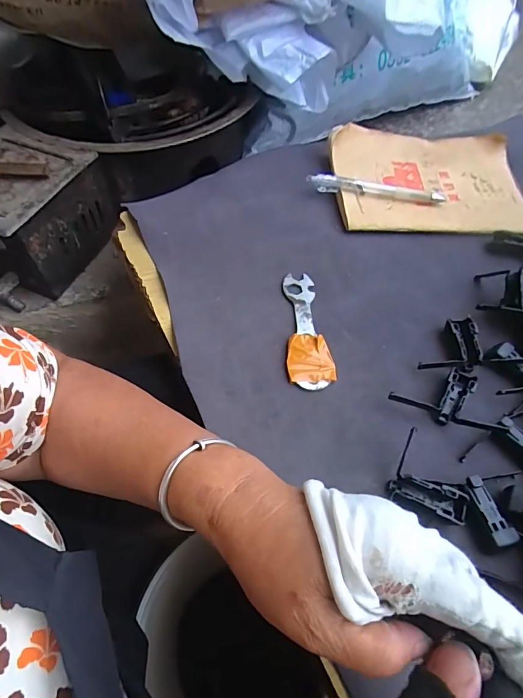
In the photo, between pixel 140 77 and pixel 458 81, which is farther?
pixel 458 81

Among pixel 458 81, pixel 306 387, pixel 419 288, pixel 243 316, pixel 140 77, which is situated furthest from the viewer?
pixel 458 81

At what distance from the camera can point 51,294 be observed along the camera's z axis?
478mm

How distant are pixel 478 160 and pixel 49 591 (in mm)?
594

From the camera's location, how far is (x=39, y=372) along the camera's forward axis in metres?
0.245

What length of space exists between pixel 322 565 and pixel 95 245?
48.2 centimetres

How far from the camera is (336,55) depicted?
1.700 feet

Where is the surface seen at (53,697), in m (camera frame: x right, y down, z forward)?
(-0.109, 0.183, 0.182)

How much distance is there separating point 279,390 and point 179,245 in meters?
0.182

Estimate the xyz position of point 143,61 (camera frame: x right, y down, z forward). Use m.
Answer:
(-0.146, -0.336, 0.532)

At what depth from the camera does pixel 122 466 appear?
0.235m

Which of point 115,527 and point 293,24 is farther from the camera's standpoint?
point 293,24

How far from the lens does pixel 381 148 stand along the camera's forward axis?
0.508 metres

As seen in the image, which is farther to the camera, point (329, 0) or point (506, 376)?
point (329, 0)

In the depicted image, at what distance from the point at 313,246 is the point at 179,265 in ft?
0.449

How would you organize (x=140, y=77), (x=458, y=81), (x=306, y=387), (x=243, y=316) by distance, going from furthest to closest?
(x=458, y=81), (x=140, y=77), (x=243, y=316), (x=306, y=387)

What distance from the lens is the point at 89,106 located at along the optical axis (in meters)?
0.470

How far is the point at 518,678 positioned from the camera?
148mm

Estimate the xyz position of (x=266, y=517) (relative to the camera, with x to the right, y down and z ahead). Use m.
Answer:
(0.002, 0.081, 0.181)

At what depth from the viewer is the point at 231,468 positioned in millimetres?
211

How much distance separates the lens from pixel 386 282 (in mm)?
410

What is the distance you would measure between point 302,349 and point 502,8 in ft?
2.744

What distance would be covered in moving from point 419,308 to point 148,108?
0.373 metres
